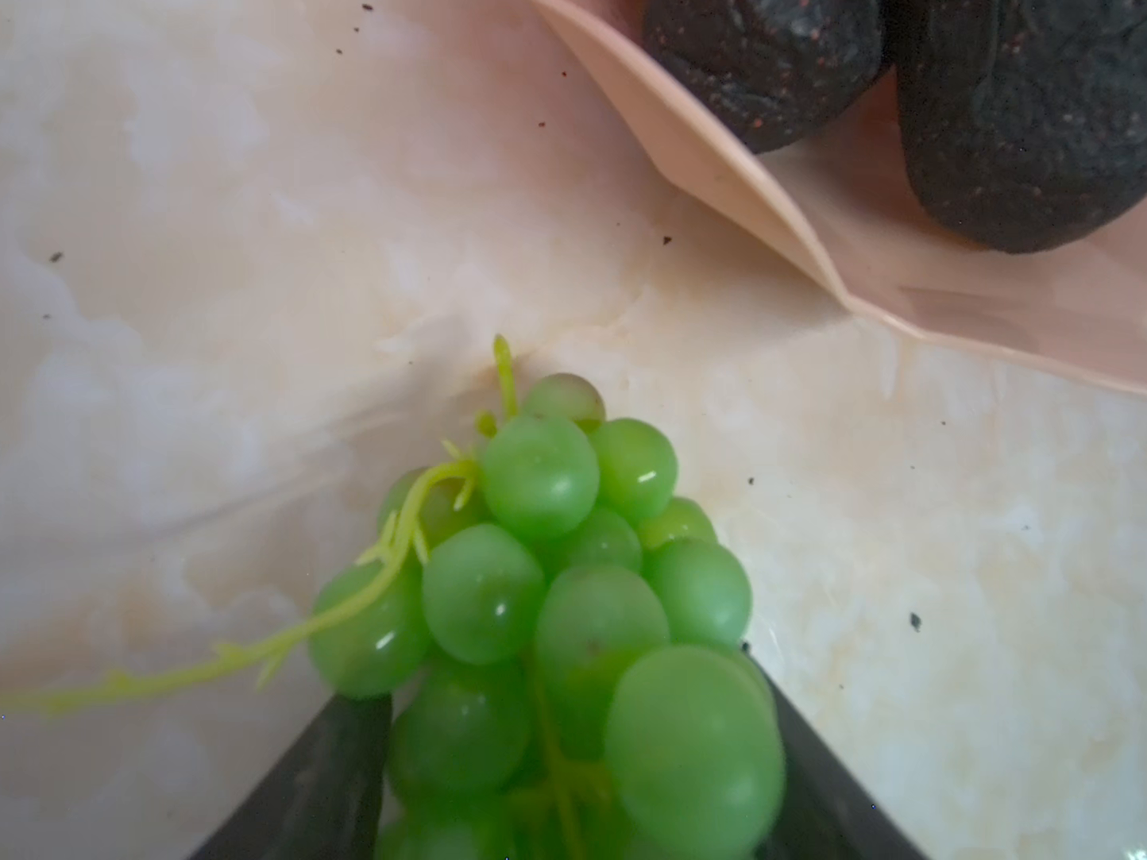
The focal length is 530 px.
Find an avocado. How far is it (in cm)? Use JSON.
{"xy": [761, 21], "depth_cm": 10.6}
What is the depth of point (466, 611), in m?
0.072
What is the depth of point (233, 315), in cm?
11.0
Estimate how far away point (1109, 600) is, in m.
0.174
